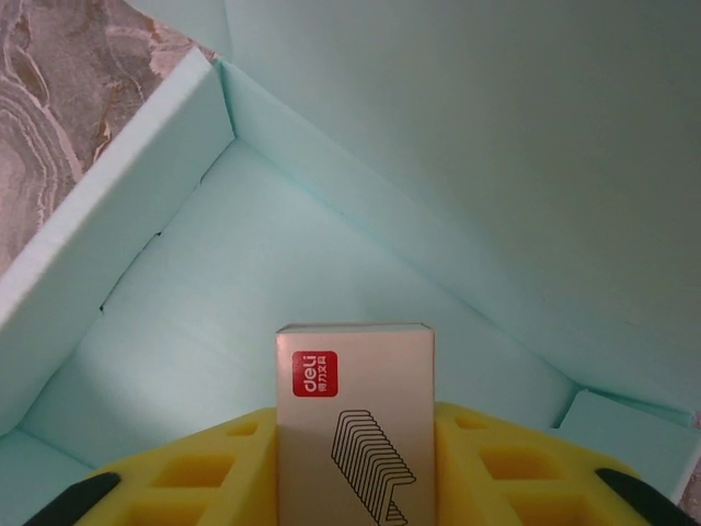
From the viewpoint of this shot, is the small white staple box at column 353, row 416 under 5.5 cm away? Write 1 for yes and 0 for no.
0
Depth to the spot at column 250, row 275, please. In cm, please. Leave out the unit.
12.9
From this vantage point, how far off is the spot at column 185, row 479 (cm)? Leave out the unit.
7.2
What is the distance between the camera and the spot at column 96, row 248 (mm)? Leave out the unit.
93
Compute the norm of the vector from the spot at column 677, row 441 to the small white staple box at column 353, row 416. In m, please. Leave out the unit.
0.096
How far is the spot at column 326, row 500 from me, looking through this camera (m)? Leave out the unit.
0.078
